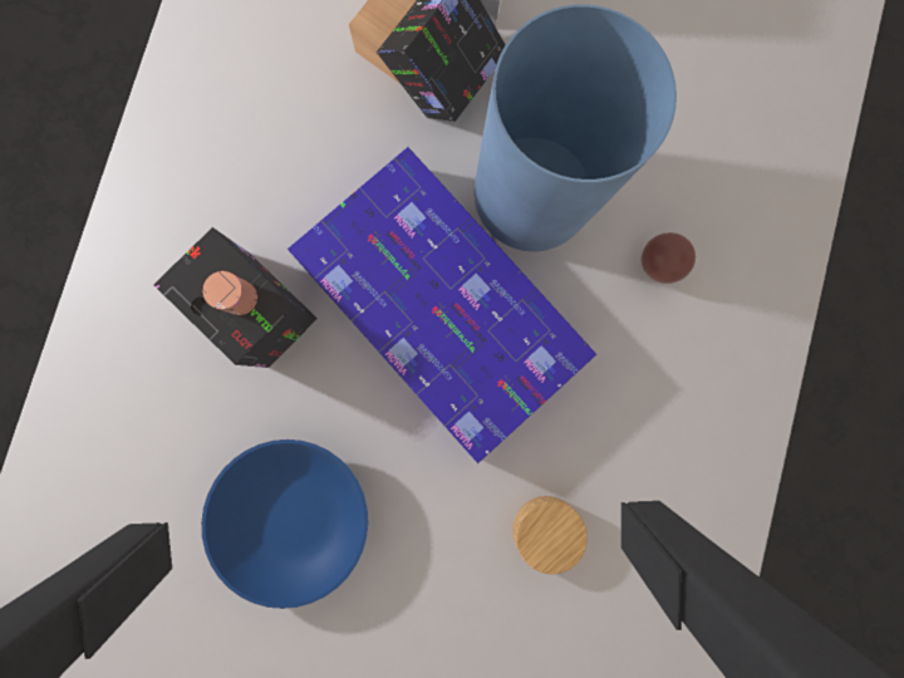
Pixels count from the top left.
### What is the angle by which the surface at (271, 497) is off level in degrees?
0 degrees.

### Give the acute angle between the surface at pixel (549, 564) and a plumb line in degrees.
90 degrees.

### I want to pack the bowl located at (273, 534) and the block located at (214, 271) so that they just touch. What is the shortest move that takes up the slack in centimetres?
6 centimetres.

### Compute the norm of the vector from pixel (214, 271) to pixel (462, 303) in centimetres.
18 centimetres.

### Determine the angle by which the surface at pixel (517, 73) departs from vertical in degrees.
0 degrees.

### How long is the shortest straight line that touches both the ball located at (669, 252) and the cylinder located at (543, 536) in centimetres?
20 centimetres.

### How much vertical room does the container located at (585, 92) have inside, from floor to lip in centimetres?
17 centimetres.

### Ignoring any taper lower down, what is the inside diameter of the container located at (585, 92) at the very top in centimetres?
10 centimetres.

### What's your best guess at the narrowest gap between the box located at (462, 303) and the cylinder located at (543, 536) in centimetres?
6 centimetres.

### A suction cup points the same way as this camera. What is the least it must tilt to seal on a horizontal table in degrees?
5 degrees.

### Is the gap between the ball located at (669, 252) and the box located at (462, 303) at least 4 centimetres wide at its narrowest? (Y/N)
Y.

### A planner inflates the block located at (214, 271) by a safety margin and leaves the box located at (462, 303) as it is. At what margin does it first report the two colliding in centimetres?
2 centimetres.

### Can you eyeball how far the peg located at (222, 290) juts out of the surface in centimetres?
3 centimetres.

